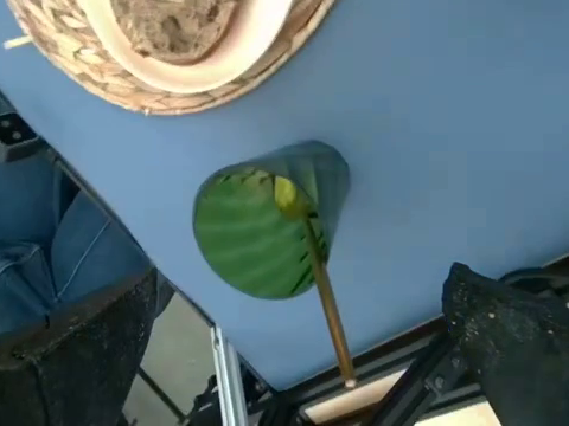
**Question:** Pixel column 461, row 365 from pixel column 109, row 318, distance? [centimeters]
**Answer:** 27.2 centimeters.

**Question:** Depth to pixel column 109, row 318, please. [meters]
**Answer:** 0.077 meters.

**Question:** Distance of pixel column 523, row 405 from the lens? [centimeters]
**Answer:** 8.0 centimeters.

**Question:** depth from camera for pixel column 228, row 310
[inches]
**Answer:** 16.1 inches.

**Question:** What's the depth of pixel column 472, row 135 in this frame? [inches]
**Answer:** 10.2 inches.

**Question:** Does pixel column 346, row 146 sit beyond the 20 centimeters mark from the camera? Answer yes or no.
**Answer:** Yes.

